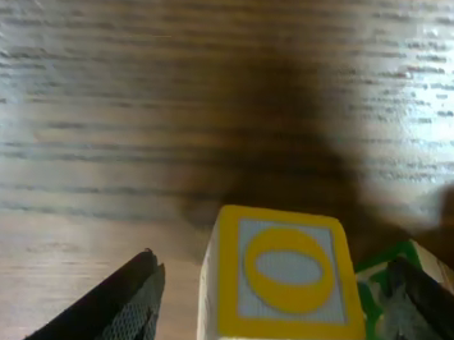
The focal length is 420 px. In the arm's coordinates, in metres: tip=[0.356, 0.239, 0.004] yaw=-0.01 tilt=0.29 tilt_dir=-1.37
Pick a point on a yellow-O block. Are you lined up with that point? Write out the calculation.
Yellow-O block: pixel (280, 265)
Where the gripper would land: (266, 229)
Error right in the image ~ 0.002 m
Error up in the image ~ 0.012 m, after correcting for the viewing angle (in raw pixels, the point is below the landing spot)
Image right, in the arm's axes = (cos(yaw), sin(yaw)) = (cos(-0.01), sin(-0.01)) = (1.000, -0.010)
Image up, in the arm's axes = (-sin(yaw), cos(yaw)) = (0.010, 1.000)
Move = error right * image right + error up * image up = 0.002 * (1.000, -0.010) + 0.012 * (0.010, 1.000) = (0.002, 0.012) m
Target = tip + move = (0.356, 0.239) + (0.002, 0.012) = (0.358, 0.251) m
Distance to move = sqrt(0.002**2 + 0.012**2) = 0.012 m
Lined up (within 0.02 m)? 0.012 < 0.02, so yes
